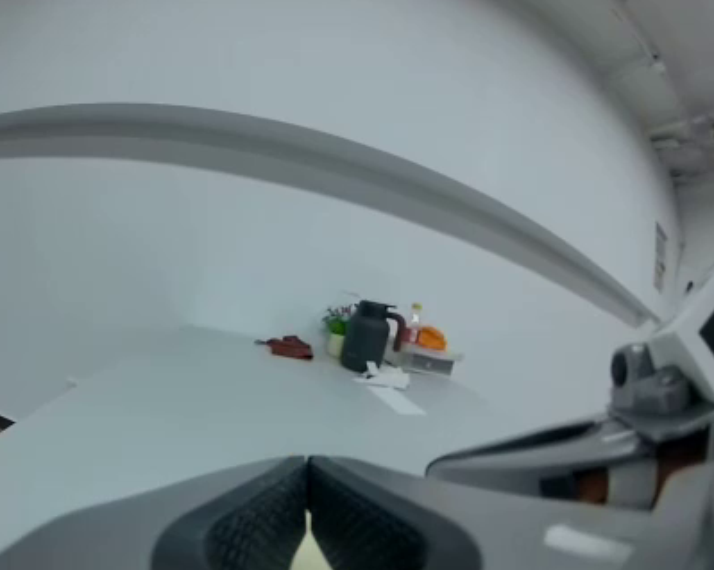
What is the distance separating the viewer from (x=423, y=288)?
108.9 centimetres

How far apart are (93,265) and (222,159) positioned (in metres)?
0.597

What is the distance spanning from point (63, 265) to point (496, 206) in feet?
5.516

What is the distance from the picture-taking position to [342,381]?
0.635 metres

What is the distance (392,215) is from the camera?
104.4 centimetres

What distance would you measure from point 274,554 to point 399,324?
0.726m

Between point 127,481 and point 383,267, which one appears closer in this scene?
point 127,481

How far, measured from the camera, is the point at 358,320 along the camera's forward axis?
774 millimetres

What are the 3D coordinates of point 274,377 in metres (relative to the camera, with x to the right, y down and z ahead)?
(-0.174, 0.201, 0.538)

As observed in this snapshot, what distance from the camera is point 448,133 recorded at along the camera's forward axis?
3.119 ft

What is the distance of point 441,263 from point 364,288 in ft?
1.146

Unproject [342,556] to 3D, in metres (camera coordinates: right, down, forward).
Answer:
(0.000, 0.095, 0.068)

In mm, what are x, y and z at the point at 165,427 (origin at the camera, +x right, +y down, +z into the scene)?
(-225, 170, 241)

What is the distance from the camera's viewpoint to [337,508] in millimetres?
76

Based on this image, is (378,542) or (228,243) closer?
(378,542)

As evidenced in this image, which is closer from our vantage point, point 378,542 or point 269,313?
point 378,542

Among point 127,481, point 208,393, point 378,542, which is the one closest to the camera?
point 378,542

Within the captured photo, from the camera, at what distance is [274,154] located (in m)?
0.896

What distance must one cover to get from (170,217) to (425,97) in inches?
39.08

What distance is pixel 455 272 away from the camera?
1142 mm

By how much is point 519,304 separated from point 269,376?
48.97 inches

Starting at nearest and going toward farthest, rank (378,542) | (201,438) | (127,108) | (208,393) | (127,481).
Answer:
(378,542) → (127,481) → (201,438) → (208,393) → (127,108)

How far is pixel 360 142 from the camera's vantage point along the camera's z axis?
84.3 centimetres
